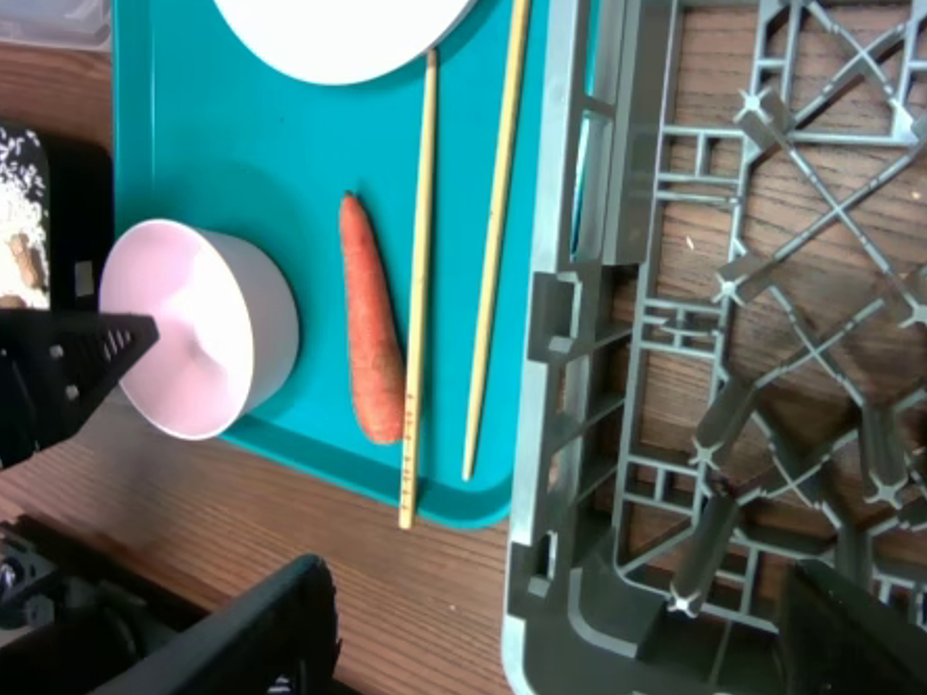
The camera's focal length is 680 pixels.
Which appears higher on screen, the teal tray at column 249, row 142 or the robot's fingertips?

The teal tray at column 249, row 142

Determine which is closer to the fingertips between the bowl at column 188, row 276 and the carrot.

The carrot

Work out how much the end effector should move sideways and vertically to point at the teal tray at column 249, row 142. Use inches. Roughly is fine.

Left 7 inches and up 1 inch

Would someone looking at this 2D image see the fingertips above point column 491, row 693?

Yes

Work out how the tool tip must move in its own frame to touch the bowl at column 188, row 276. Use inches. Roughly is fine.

Left 9 inches, down 2 inches and forward 12 inches

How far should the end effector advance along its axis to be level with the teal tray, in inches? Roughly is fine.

~13 inches

